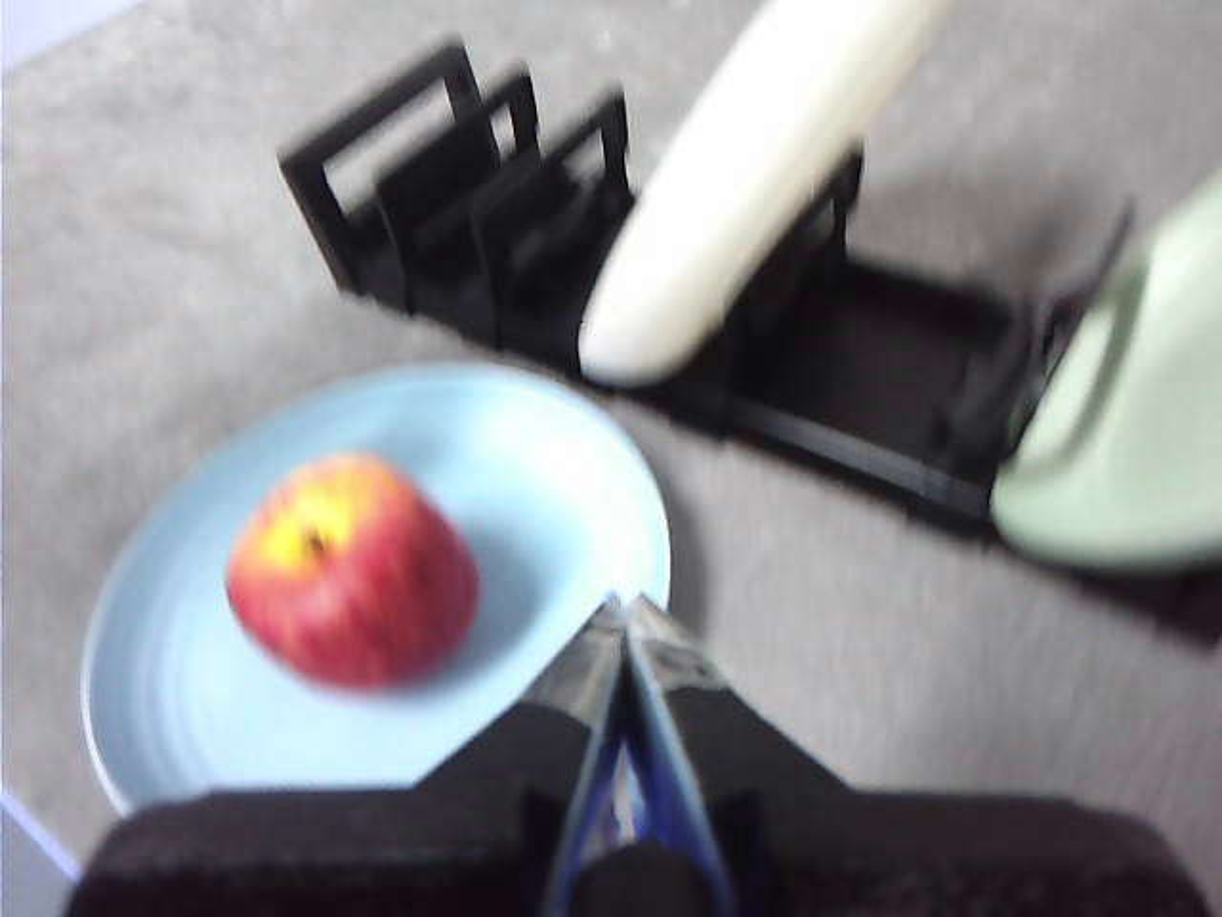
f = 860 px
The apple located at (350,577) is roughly 2.9 inches across.
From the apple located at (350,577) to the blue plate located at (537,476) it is 4.4 inches.
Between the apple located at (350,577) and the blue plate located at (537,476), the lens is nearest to the apple.
